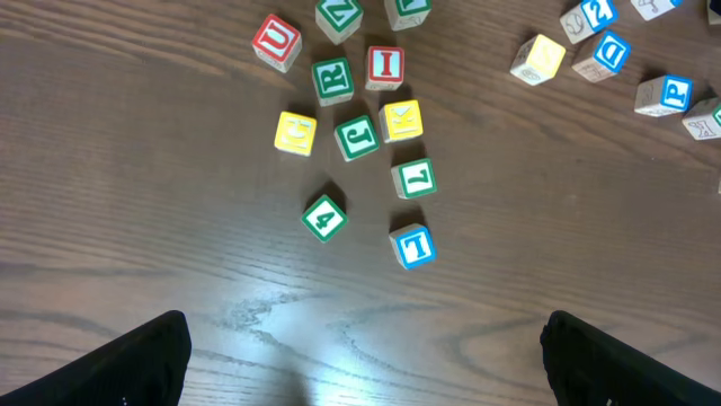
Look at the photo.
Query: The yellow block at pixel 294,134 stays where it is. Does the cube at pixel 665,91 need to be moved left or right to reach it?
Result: left
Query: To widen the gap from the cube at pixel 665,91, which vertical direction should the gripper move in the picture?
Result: down
